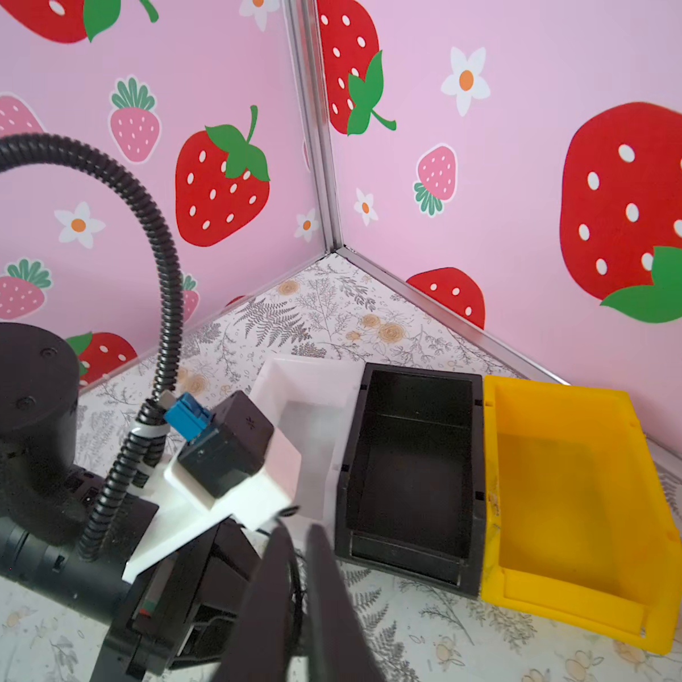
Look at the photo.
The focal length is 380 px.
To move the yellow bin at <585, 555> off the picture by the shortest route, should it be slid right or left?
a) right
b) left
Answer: a
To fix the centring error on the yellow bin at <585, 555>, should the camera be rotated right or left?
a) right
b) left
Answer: a
